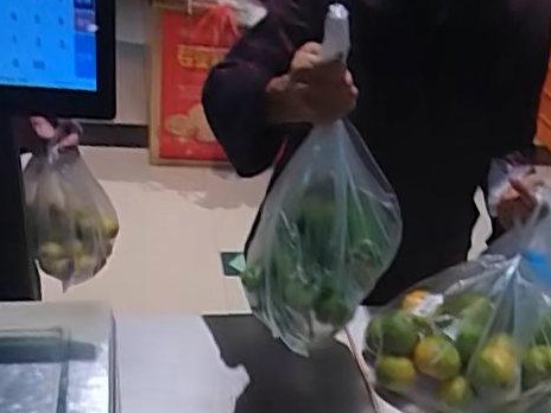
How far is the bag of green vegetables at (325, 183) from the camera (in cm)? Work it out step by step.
Endpoints: (349, 23), (251, 312)
Physical span ≈ 31.7 cm
Span in pixels = √((349 − 251)² + (312 − 23)²) = 305 px
Focal length ≈ 690 px
Distance from the camera = focal length × physical span ÷ span in pixels = 690 × 31.7 ÷ 305 = 71.7 cm
